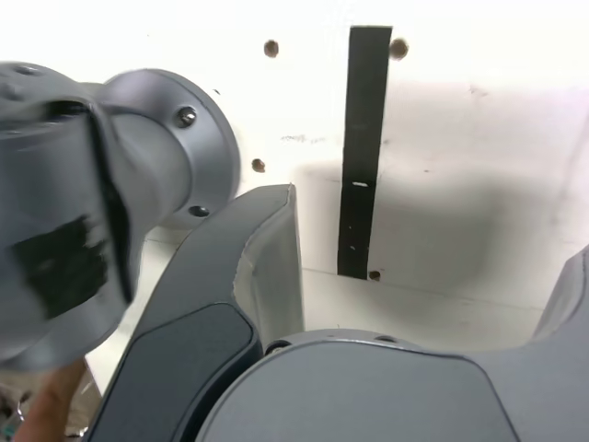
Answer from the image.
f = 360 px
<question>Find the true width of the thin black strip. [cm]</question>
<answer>~1.9 centimeters</answer>
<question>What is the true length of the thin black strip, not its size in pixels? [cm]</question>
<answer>~14.7 centimeters</answer>
